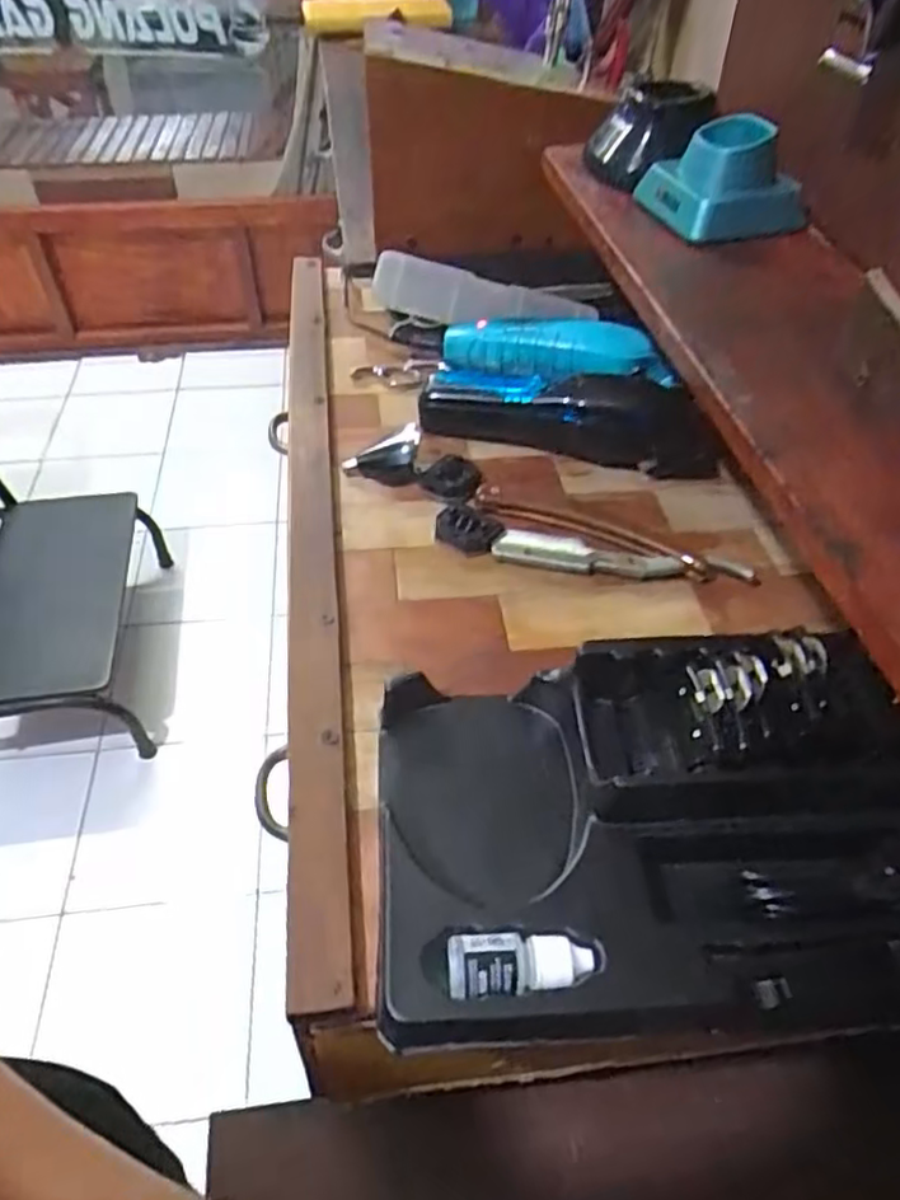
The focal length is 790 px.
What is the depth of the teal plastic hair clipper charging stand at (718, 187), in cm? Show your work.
Endpoints: (632, 193), (801, 191)
True size ≈ 9.4 cm
Size in pixels = sqrt((801 - 632)^2 + (193 - 191)^2) = 169 px
Depth = focal length * true size / size in pixels = 790 * 9.4 / 169 = 43.9 cm
